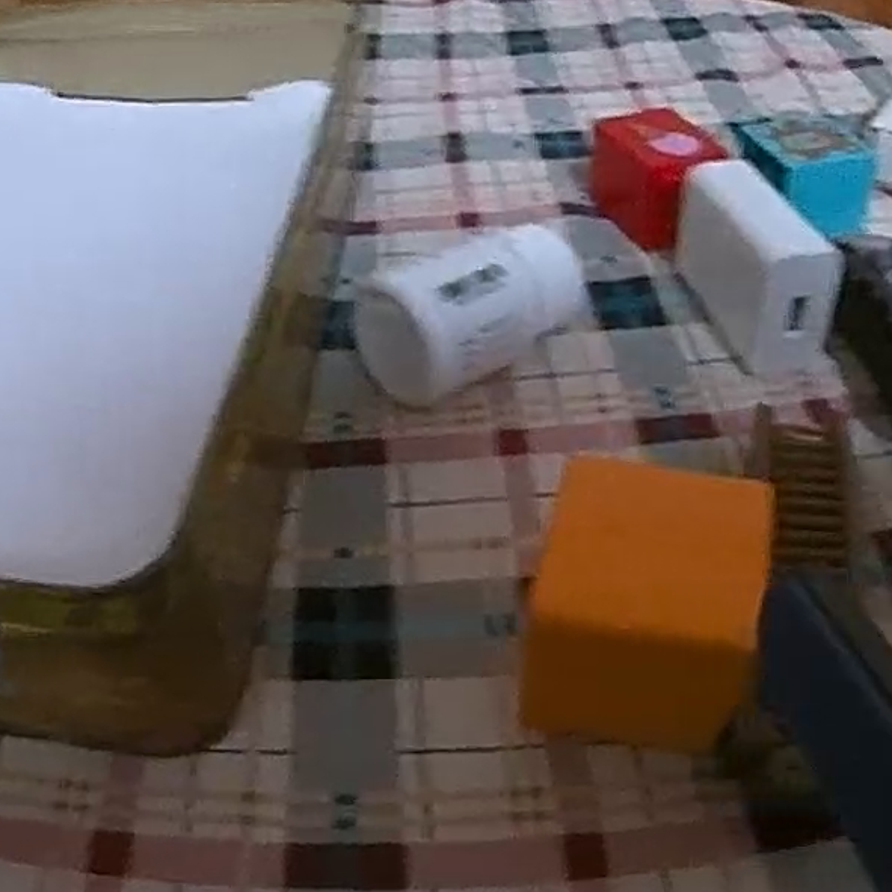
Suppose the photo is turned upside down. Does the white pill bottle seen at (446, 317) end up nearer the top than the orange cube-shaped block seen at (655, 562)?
No
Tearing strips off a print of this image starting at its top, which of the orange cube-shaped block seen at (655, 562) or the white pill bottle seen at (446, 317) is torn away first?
The white pill bottle
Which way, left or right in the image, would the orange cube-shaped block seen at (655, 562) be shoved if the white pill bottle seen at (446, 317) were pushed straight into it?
Right
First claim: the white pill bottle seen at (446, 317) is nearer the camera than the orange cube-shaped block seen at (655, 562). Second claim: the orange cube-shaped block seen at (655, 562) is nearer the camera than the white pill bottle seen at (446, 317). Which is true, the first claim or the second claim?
The second claim
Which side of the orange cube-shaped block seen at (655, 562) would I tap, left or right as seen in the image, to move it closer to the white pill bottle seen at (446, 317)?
Right
